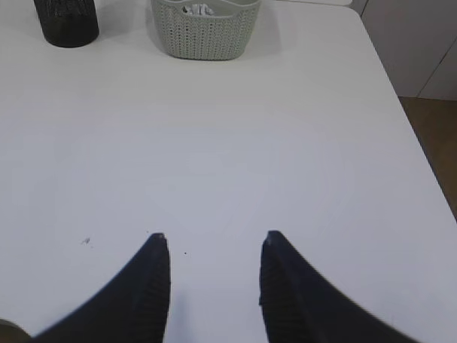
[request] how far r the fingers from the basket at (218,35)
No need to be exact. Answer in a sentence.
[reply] The gap from the gripper tips to the basket at (218,35) is around 17 in.
